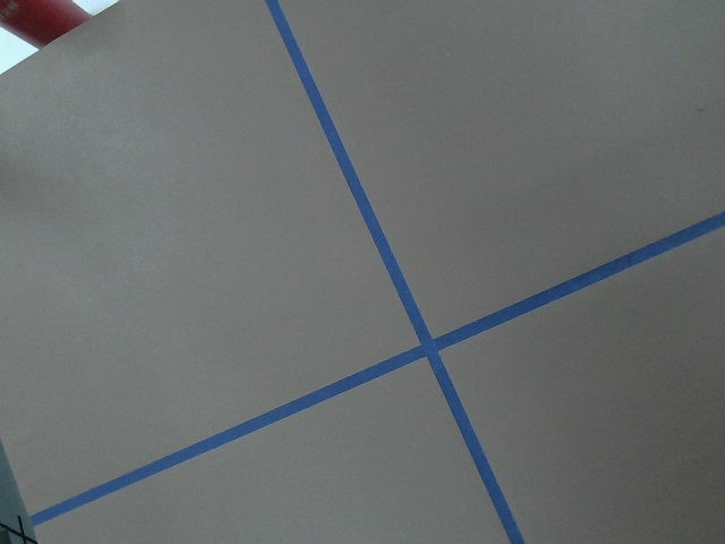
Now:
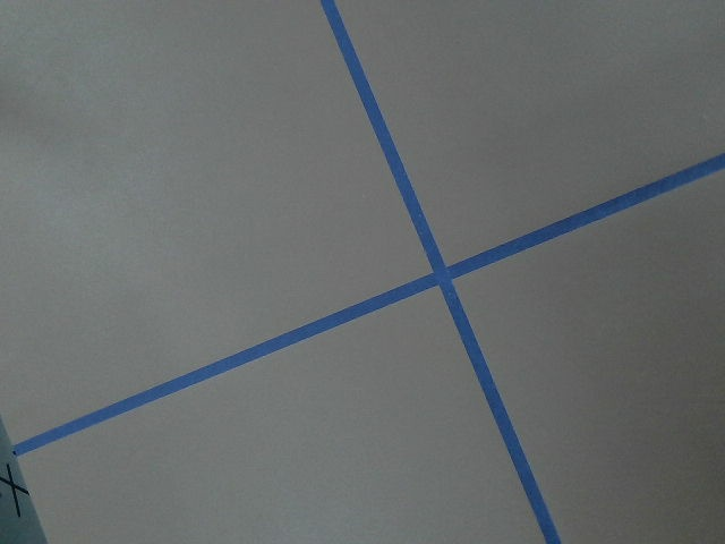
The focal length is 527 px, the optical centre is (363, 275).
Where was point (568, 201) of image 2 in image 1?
[543, 276]
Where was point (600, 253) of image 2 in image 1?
[576, 324]
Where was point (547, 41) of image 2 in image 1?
[517, 129]
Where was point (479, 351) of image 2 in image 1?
[467, 419]
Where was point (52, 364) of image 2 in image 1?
[66, 437]
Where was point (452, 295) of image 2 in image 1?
[439, 366]
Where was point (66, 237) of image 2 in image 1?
[78, 317]
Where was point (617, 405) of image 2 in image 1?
[599, 468]
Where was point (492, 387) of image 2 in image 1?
[480, 453]
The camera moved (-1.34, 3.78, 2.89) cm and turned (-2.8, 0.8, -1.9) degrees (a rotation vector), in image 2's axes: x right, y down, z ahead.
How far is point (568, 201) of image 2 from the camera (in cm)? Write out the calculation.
Match in image 1: (543, 276)
Lens distortion: small
Without the rotation = (543, 276) rotated by (2.8, -0.8, 1.9) degrees = (535, 256)
Shift in y = 256 − 201 = 55 px
Pixels from centre = 256 − 275 = -19 px
Depth = (focal length × move down − pixels from centre × move ahead) ÷ shift = (527 × 3.78 − (-19) × 2.89) ÷ 55 = (1992.06 − (-54.91)) ÷ 55 = 2046.97 ÷ 55 = 37.2 cm
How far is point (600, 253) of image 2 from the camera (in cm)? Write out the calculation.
Match in image 1: (576, 324)
Lens distortion: small
Without the rotation = (576, 324) rotated by (2.8, -0.8, 1.9) degrees = (565, 305)
Shift in y = 305 − 253 = 52 px
Pixels from centre = 305 − 275 = 30 px
Depth = (focal length × move down − pixels from centre × move ahead) ÷ shift = (527 × 3.78 − 30 × 2.89) ÷ 52 = (1992.06 − 86.7) ÷ 52 = 1905.36 ÷ 52 = 36.6 cm
